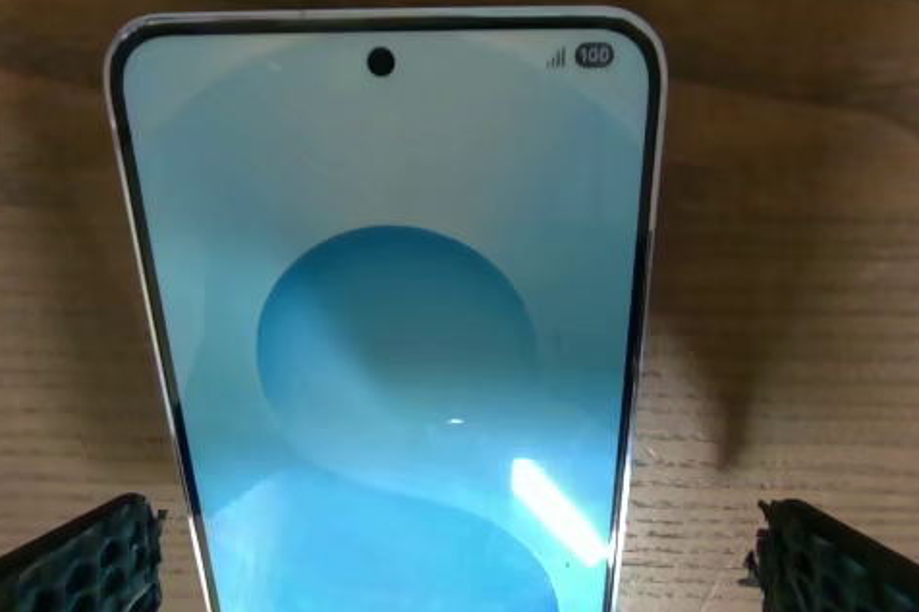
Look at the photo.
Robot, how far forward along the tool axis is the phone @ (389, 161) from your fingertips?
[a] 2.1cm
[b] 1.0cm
[b] 1.0cm
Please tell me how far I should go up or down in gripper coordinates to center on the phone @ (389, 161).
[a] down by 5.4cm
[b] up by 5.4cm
[b] up by 5.4cm
